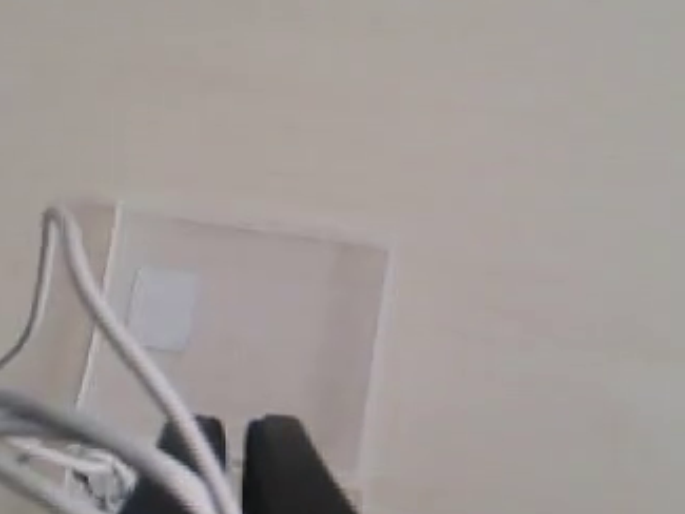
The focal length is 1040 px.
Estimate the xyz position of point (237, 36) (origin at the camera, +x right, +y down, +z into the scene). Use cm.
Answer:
(-4.5, -9.4, 43.8)

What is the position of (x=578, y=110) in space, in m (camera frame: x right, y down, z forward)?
(0.096, -0.060, 0.436)

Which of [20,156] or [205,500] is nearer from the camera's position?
[205,500]

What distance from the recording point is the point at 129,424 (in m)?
0.394

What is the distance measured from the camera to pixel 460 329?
1.348ft

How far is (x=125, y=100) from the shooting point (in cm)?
42.8

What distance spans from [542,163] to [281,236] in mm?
110

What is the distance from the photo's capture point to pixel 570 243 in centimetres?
42.2

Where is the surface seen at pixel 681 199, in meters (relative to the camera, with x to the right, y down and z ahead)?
(0.133, -0.023, 0.429)

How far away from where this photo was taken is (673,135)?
436 mm

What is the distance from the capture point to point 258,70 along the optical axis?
0.434m

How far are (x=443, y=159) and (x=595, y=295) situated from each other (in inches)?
3.11

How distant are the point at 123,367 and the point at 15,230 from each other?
73 mm

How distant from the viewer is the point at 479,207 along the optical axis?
424mm

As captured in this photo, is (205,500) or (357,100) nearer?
(205,500)

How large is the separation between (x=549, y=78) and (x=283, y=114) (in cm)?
11.0

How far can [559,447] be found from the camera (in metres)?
0.402

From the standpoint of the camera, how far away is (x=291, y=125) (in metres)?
0.429

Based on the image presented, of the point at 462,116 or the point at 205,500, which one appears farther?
the point at 462,116

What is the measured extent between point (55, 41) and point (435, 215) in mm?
177

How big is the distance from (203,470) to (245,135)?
33.4cm
